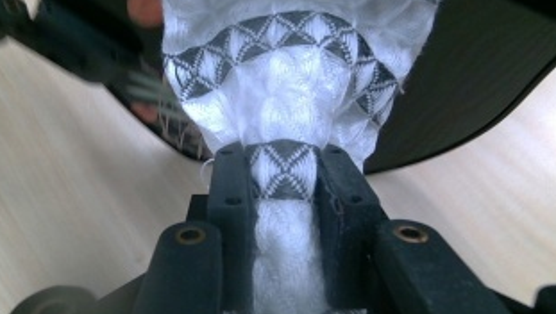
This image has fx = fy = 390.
**Question:** Ranking the surface at (101, 202) and the surface at (546, 154) by distance from the camera, which comes out farther?
**Answer:** The surface at (546, 154).

**Question:** What depth does the camera see the cloth @ (295, 90) at in centimetres?
**Answer:** Around 8.7 cm.

**Question:** What's the camera depth reading for the surface at (101, 256) in centimetres?
**Answer:** Around 20.6 cm.

**Question:** In terms of distance to the camera, which is greater: the surface at (195, 91) or the surface at (185, 239)?
**Answer:** The surface at (195, 91).

**Question:** Is the separation between the surface at (288, 4) and the camera under 4 cm? Write 1 for yes and 0 for no.
**Answer:** 0

**Question:** What's the depth of the surface at (315, 245) in this frame in centimetres?
**Answer:** Around 8.1 cm.

